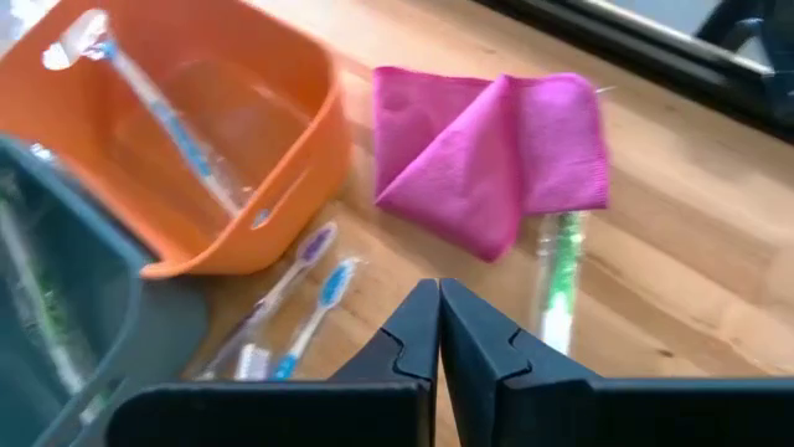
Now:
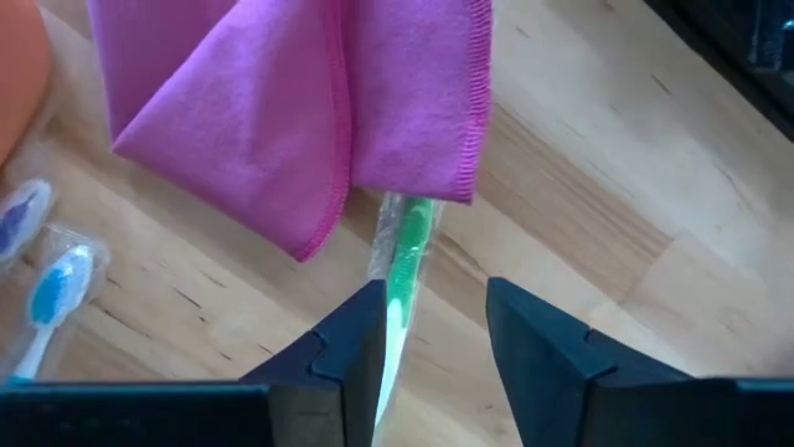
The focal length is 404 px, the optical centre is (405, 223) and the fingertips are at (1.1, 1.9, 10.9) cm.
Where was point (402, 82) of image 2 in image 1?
[550, 150]
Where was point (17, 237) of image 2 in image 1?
[317, 253]
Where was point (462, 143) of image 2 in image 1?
[594, 173]
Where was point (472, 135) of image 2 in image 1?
[600, 168]
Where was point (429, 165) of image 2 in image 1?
[575, 190]
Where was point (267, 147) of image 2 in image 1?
[471, 188]
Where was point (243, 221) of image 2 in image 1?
[452, 238]
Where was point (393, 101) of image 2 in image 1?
[546, 161]
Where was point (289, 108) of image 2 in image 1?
[483, 168]
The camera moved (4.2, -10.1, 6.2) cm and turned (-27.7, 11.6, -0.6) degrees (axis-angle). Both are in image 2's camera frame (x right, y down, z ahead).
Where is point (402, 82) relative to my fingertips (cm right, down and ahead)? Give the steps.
In image 1: (550, 150)
Lens distortion: small
With the camera's turn undone = (550, 150) rotated by (27.7, -11.6, 0.6) degrees = (486, -78)
Shift in y = -78 - 82 = -160 px
Pixels from centre = -78 - 223 = -301 px
Depth = (focal length * move down - pixels from centre * move ahead) / shift = (404 * (-10.1) - (-301) * 6.2) / (-160) = (-4080.4 - (-1866.2)) / (-160) = -2214.2 / (-160) = 13.8 cm
Right of the camera = (x - centre x) * depth / focal length = (402 - 405) * 13.8 / 404 = -0.1 cm
Down from the camera = (y - centre y) * depth / focal length = (82 - 223) * 13.8 / 404 = -4.8 cm
From the fingertips = (right, down, depth) - fingertips = (-0.1, -4.8, 13.8) - (1.1, 1.9, 10.9) = (-1.2, -6.7, 2.9) cm
Between the fingers? no
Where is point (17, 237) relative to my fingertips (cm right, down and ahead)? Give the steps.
In image 1: (317, 253)
Lens distortion: small
With the camera's turn undone = (317, 253) rotated by (27.7, -11.6, 0.6) degrees = (212, 40)
Shift in y = 40 - 237 = -197 px
Pixels from centre = 40 - 223 = -183 px
Depth = (focal length * move down - pixels from centre * move ahead) / shift = (404 * (-10.1) - (-183) * 6.2) / (-197) = (-4080.4 - (-1134.6)) / (-197) = -2945.8 / (-197) = 15.0 cm
Right of the camera ≈ -14.6 cm
Down from the camera ≈ 0.5 cm
From the fingertips = (right, down, depth) - fingertips = (-14.6, 0.5, 15.0) - (1.1, 1.9, 10.9) = (-15.7, -1.4, 4.1) cm
Between the fingers? no
